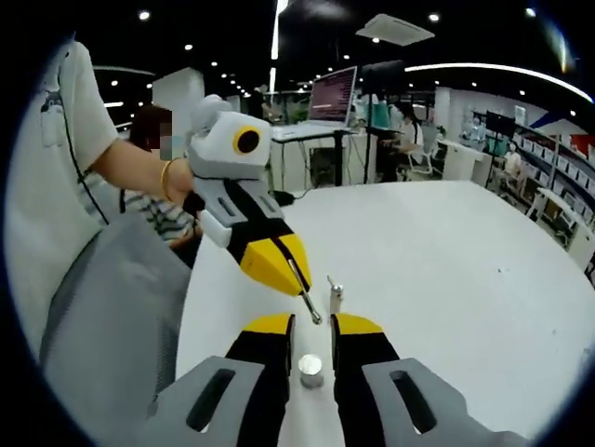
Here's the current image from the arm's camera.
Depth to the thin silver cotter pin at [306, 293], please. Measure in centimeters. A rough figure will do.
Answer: Its depth is about 13 centimeters.
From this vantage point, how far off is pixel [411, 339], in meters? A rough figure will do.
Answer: Its depth is about 0.20 meters.
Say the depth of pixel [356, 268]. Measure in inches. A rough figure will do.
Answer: It's roughly 12 inches from the lens.
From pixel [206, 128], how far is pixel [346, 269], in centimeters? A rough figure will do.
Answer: Somewhere around 28 centimeters.
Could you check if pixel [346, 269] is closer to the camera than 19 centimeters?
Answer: no
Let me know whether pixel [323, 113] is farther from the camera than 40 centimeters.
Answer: yes
